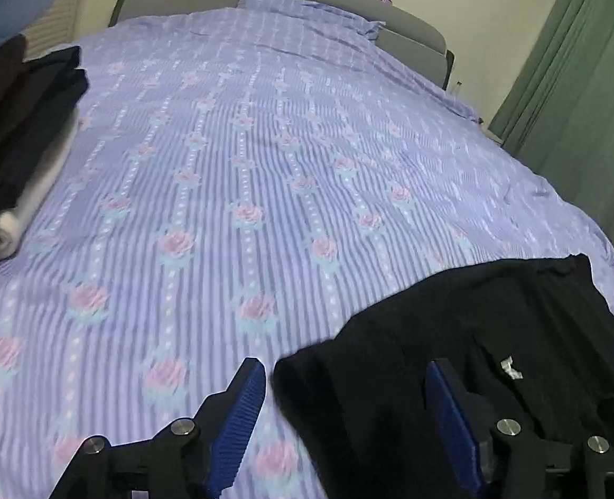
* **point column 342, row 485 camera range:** 12 centimeters.
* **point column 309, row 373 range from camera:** 14 centimeters.
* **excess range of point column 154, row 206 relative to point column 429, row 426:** 10 centimeters.
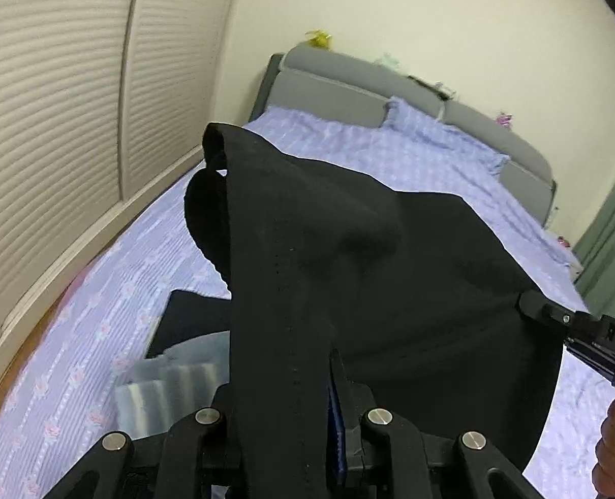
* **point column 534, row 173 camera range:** 150 centimeters.
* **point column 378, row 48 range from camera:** 156 centimeters.
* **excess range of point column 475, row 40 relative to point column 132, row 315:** 98 centimeters.
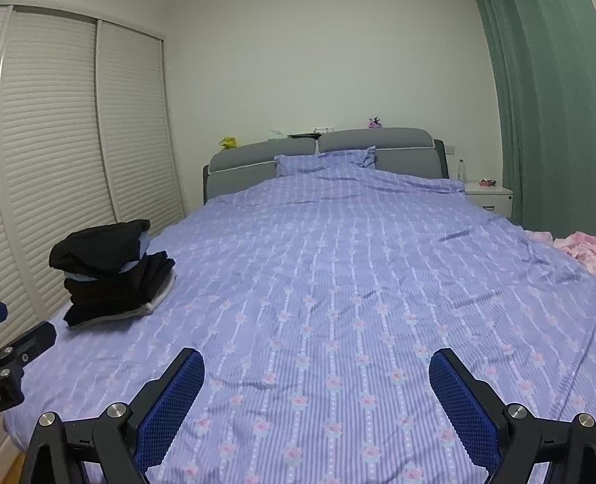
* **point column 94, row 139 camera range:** 153 centimeters.
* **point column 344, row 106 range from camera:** 216 centimeters.
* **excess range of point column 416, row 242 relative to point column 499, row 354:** 46 centimeters.
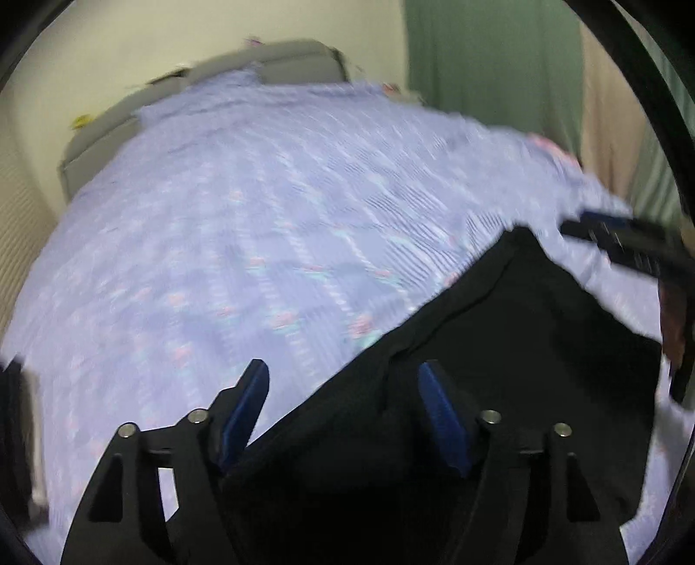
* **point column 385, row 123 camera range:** 56 centimeters.
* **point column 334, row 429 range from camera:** 15 centimeters.
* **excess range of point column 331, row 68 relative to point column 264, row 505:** 105 centimeters.
